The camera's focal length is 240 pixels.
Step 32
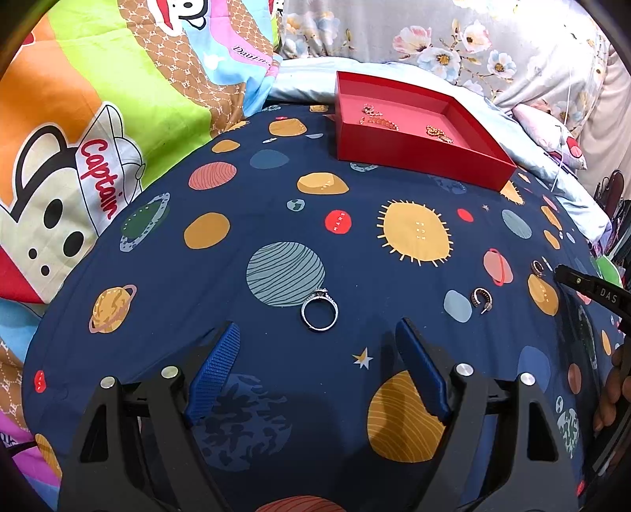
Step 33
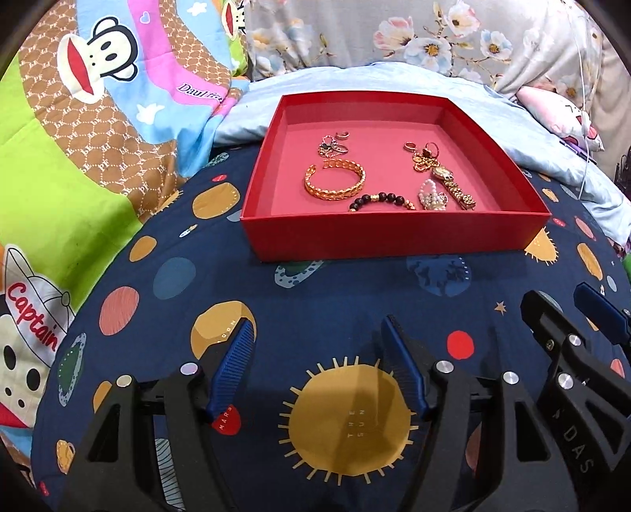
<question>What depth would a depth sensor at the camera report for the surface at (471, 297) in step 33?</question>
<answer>About 14 cm.</answer>
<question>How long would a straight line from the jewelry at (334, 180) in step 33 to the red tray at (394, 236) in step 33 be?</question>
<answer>Approximately 10 cm.</answer>
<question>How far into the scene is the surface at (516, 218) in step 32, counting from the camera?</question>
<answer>The camera is 22 cm from the surface at (516, 218) in step 32.</answer>
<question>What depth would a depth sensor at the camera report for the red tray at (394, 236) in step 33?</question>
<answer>Its depth is about 15 cm.</answer>
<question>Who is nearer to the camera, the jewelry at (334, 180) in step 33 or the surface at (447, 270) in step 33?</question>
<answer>I'd say the surface at (447, 270) in step 33.</answer>
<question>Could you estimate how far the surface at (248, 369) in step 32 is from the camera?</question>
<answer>11 cm from the camera.</answer>
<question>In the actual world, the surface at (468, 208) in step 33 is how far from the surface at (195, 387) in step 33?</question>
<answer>Best guess: 24 cm.</answer>
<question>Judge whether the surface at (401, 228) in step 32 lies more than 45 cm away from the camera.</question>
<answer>No.</answer>
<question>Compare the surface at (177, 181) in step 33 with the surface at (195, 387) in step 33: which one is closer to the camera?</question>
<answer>The surface at (195, 387) in step 33 sits closer.</answer>
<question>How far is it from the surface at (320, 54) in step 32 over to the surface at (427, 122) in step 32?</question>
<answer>Close to 96 cm.</answer>
